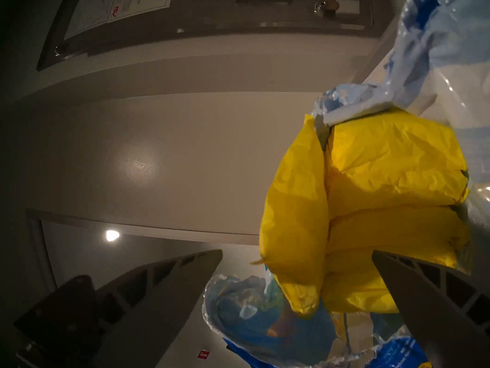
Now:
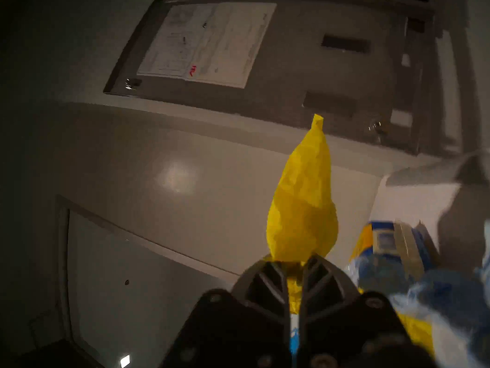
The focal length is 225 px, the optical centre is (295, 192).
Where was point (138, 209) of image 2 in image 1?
[102, 194]
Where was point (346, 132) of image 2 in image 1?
[290, 19]
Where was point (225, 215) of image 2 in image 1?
[191, 173]
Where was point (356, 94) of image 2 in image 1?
out of view
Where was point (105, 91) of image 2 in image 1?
[38, 67]
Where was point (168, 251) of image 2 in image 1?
[144, 228]
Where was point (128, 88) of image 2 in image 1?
[58, 54]
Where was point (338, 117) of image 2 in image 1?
[276, 3]
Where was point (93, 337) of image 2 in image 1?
hidden
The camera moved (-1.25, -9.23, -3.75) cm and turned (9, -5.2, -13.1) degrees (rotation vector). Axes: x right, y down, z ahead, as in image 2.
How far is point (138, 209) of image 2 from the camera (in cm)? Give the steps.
Same point in image 1: (102, 194)
Lens distortion: too large to triangulate
Estimated depth: about 83.2 cm
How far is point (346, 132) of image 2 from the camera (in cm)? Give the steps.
Same point in image 1: (290, 19)
Lens distortion: too large to triangulate
Estimated depth: about 36.6 cm
